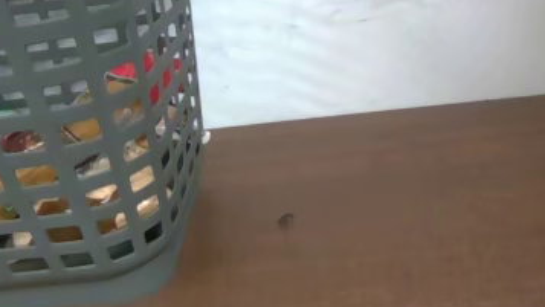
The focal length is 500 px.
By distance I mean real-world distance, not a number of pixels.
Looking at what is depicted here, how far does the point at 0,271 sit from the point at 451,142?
42.4 cm

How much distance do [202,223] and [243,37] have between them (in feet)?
0.797

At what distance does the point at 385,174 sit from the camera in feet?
1.570

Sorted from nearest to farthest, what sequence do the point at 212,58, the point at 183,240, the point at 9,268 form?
the point at 9,268, the point at 183,240, the point at 212,58

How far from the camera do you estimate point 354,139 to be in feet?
1.825

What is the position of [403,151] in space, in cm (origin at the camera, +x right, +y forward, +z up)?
(13.8, 51.5, 0.1)

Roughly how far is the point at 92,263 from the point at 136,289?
0.038m

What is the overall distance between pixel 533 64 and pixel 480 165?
0.200 metres

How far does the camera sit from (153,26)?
332 millimetres

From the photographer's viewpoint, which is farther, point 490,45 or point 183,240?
point 490,45

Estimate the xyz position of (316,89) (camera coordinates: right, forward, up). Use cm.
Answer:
(5.5, 60.9, 7.8)

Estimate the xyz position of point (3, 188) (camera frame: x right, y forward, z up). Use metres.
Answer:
(-0.165, 0.312, -0.022)

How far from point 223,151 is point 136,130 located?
245 millimetres

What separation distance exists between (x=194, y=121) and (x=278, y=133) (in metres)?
0.149

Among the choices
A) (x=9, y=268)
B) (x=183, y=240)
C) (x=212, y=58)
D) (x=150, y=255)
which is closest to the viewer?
(x=9, y=268)

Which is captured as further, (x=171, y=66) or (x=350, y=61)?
(x=350, y=61)

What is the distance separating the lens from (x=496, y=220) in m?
0.391

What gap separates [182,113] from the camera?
419 millimetres

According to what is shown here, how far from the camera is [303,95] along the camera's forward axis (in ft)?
2.012

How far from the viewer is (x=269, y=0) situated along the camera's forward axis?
1.850 feet

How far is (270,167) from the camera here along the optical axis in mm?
523

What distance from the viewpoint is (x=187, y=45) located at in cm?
43.8

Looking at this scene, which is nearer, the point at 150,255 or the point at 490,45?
the point at 150,255
